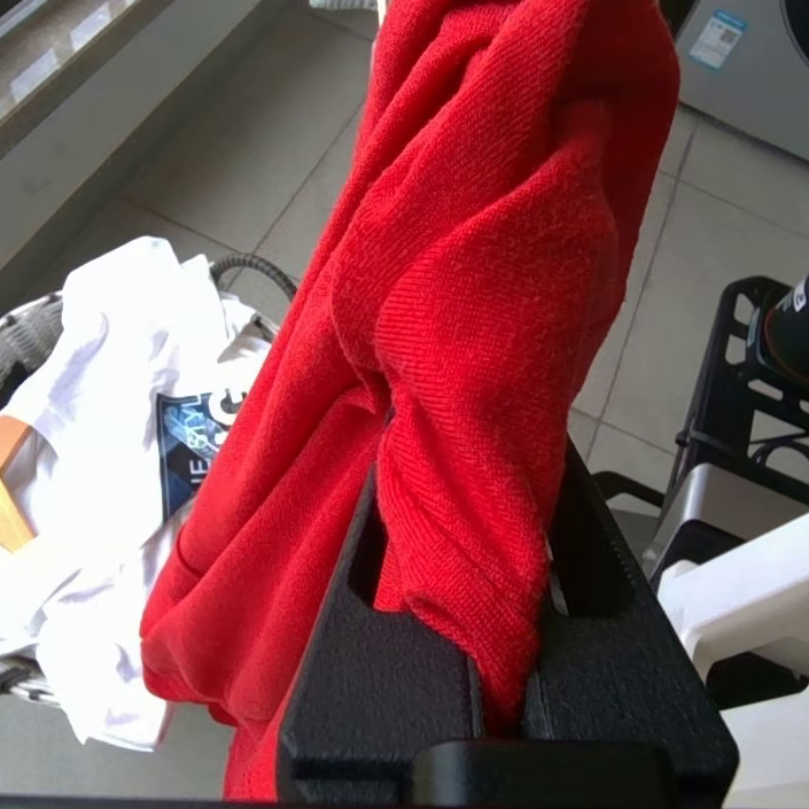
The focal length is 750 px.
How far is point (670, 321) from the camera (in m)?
1.245
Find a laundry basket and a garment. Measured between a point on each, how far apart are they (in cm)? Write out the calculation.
Laundry basket: at (10, 345), depth ≈ 67.5 cm
Garment: at (127, 403), depth ≈ 63.8 cm
Offset in the image plane ≈ 13.2 cm
Depth offset = 67.5 - 63.8 = 3.7 cm
Straight-line distance = √(offset in the image plane² + depth offset²) = √(13.2² + 3.7²) = 13.7 cm
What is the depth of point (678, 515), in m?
0.565
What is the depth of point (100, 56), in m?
0.965
